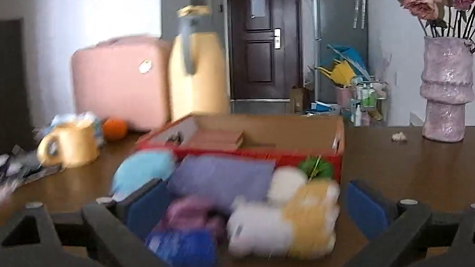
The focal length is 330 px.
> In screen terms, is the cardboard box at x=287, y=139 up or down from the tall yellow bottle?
Down
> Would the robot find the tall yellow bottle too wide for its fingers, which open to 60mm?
Yes
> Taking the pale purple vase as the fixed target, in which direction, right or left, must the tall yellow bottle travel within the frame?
Right
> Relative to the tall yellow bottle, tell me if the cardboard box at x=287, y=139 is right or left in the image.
Right
